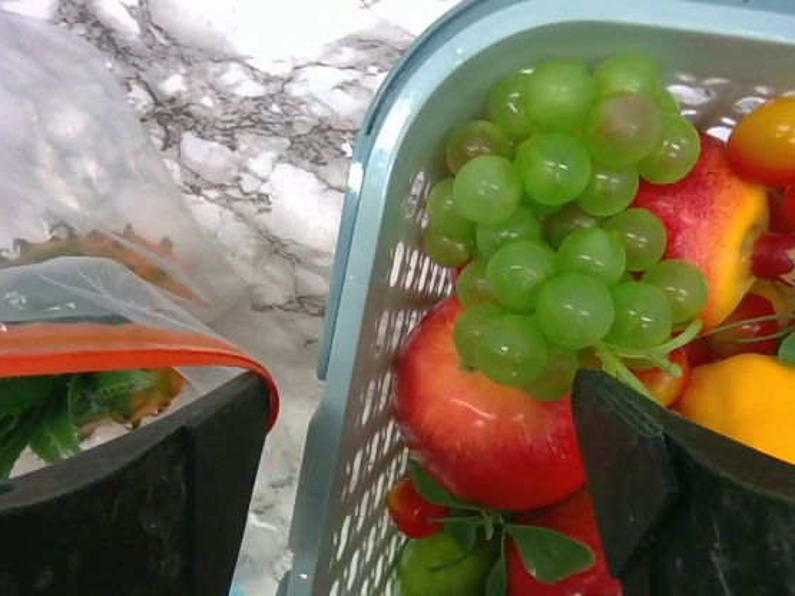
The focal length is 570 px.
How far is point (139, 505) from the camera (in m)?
0.08
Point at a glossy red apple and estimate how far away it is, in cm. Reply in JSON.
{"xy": [499, 446], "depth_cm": 16.9}
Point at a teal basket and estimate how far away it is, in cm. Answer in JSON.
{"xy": [738, 40], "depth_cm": 13.9}
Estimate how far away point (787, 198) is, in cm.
16.9
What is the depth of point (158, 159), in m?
0.33
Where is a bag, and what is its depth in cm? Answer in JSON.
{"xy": [76, 176], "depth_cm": 33.4}
